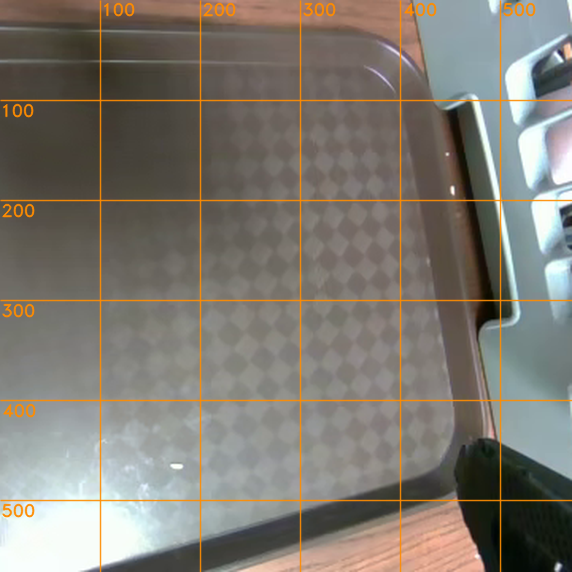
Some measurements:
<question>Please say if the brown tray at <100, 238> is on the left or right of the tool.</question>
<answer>left</answer>
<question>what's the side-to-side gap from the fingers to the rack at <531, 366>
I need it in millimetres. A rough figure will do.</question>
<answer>196 mm to the right</answer>
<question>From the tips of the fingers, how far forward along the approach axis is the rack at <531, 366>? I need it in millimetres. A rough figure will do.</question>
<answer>193 mm</answer>
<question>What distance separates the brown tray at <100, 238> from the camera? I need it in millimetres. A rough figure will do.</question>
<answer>280 mm</answer>
